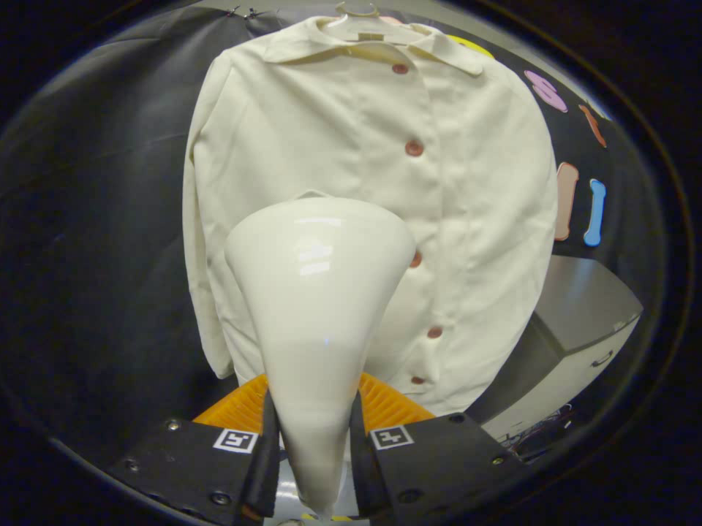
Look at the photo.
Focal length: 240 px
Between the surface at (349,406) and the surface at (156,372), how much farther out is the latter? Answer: ~14.4 centimetres
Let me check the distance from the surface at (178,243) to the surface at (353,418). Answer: ~32.1 centimetres
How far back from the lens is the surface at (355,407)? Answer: ~9.0 centimetres
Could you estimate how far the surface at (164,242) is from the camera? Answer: ~24.7 centimetres
